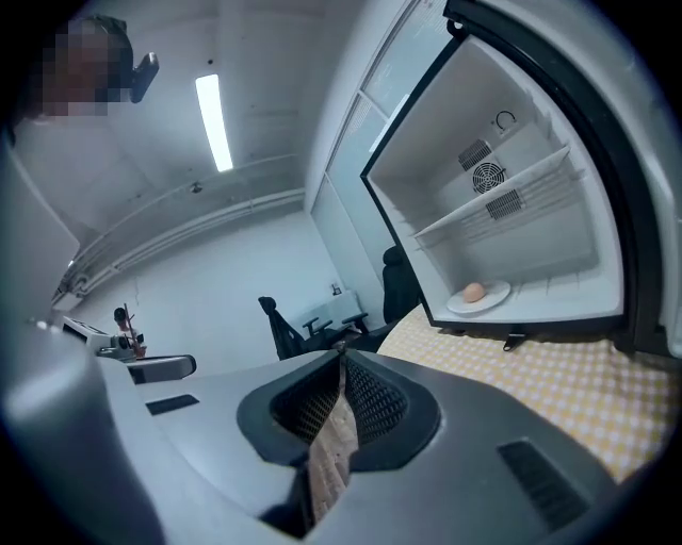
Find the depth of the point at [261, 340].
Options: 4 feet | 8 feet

8 feet

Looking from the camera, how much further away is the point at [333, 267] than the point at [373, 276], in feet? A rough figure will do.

3 feet

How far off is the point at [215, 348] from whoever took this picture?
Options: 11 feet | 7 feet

7 feet

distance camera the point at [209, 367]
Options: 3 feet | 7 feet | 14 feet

7 feet

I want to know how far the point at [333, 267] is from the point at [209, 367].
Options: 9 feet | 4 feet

9 feet

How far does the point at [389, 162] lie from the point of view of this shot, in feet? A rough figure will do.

1 foot

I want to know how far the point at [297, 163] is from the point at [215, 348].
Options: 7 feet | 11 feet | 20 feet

11 feet

